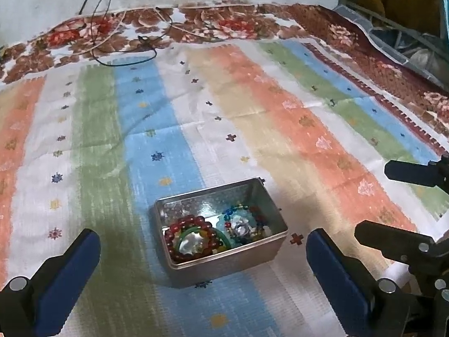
> At which pixel can you see the rectangular metal tin, and how far away, in cm? If something is missing from the image, reply NOT_FOUND.
228,259, 26.8 cm
